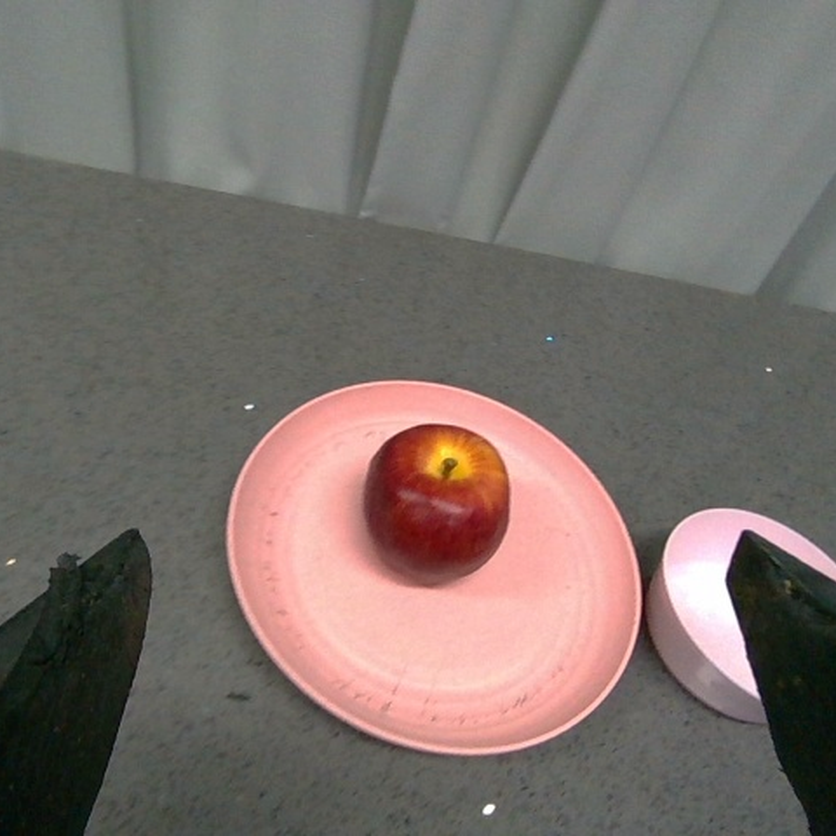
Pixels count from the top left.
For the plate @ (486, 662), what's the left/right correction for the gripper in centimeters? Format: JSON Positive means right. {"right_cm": 5.2}
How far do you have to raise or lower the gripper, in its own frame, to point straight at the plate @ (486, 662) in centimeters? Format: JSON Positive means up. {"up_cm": -21.8}
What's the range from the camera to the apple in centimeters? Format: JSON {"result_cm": 33.9}
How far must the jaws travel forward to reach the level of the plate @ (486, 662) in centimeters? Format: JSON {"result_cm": 17.2}
